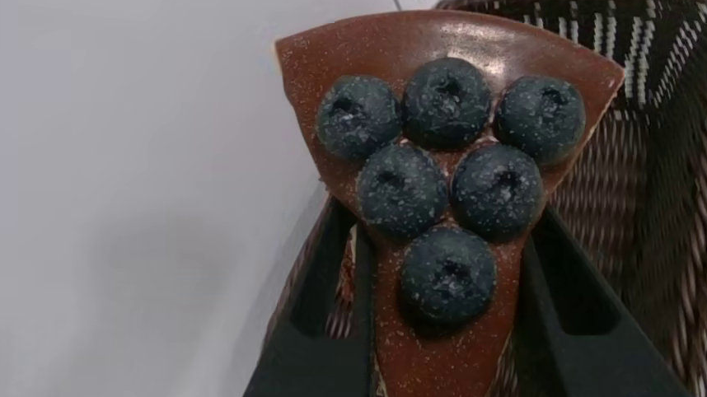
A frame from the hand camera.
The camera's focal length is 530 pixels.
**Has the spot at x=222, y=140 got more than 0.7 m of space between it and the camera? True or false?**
False

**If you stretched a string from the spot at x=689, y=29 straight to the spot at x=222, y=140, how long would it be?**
Around 0.304 m.

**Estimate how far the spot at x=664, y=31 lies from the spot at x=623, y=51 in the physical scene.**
It comes to 0.029 m.

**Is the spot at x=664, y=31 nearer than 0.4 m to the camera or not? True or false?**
True

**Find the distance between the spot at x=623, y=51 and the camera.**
0.326 m from the camera.

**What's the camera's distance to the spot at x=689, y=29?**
It's roughly 0.288 m from the lens.

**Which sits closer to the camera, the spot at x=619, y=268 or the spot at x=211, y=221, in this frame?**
The spot at x=619, y=268, by the look of it.

